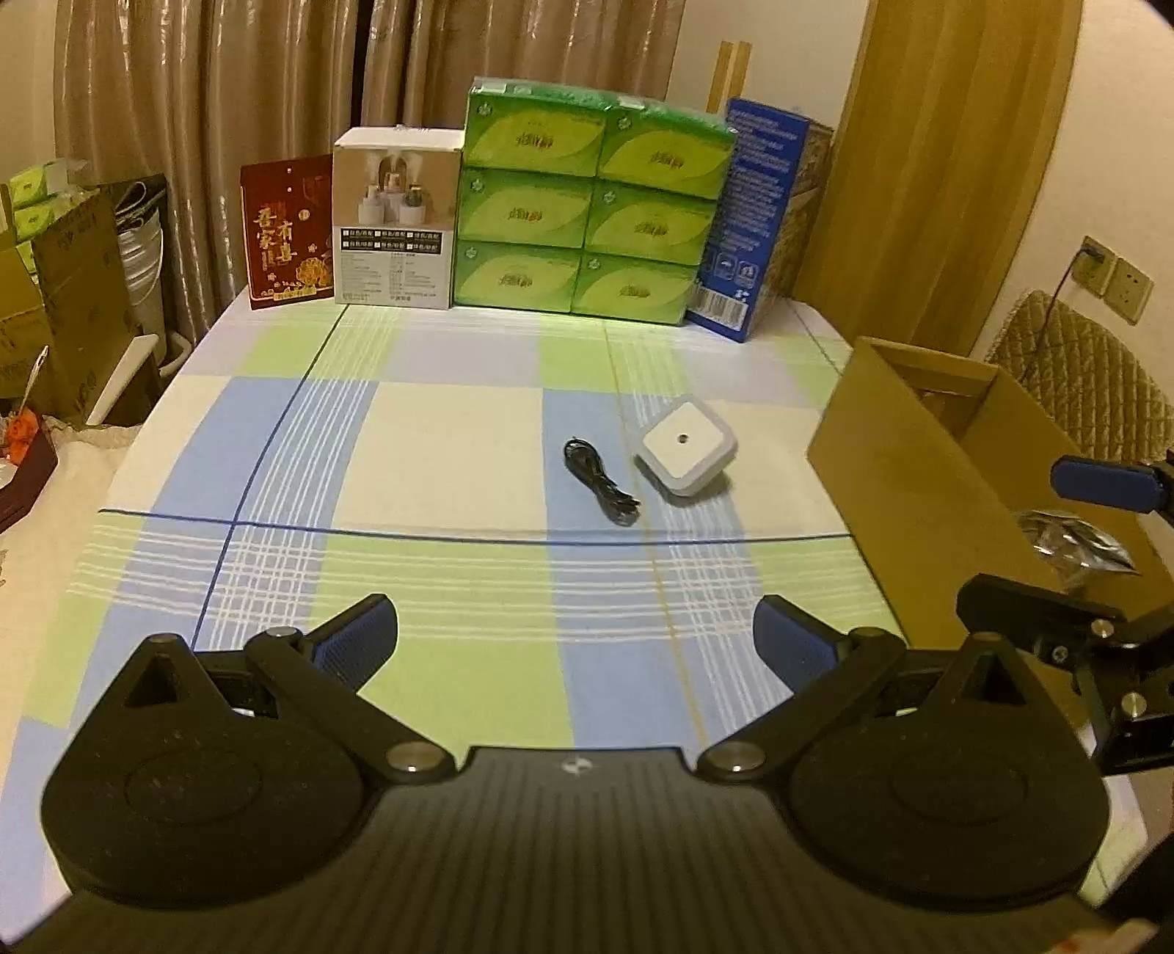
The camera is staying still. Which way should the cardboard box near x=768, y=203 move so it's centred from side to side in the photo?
Left.
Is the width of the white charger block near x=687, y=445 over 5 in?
Nope.
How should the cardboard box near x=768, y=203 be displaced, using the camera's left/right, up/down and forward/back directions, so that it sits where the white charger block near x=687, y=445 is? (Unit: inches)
Left by 4.8 in; down by 10.4 in; back by 4.6 in.
